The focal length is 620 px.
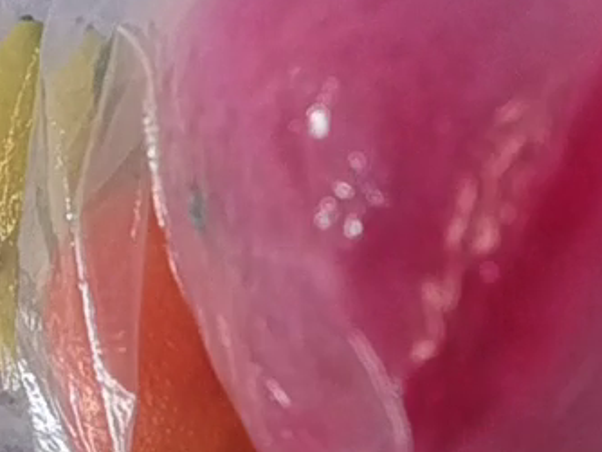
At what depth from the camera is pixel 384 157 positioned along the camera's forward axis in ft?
0.237

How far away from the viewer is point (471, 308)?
68 mm

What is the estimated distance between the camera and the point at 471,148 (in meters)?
0.071

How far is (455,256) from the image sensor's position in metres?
0.069
